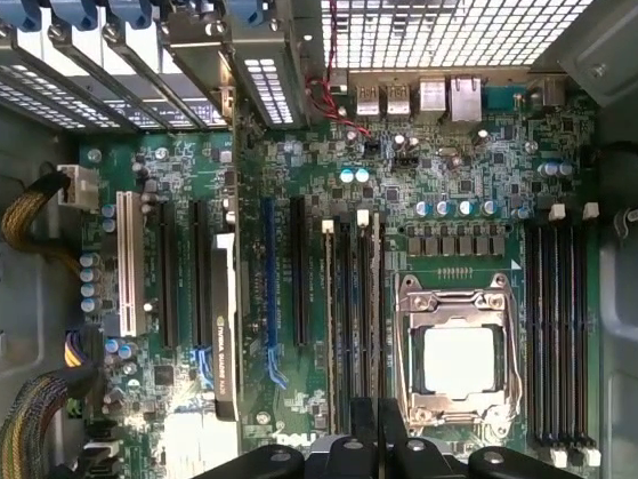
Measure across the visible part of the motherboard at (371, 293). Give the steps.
Actual span ≈ 31.5 cm
Endpoints: (83, 310), (597, 280)
Apparent span = sqrt((597 - 83)^2 + (310 - 280)^2) = 515 px
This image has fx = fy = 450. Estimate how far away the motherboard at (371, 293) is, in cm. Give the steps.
Distance from the camera = focal length * actual span / apparent span = 450 * 31.5 / 515 = 27.5 cm
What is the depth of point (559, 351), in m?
0.278
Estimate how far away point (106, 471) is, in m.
0.271
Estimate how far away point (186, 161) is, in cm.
27.7
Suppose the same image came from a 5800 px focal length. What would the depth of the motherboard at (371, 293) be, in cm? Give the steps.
Distance from the camera = focal length * actual span / apparent span = 5800 * 31.5 / 515 = 354.8 cm
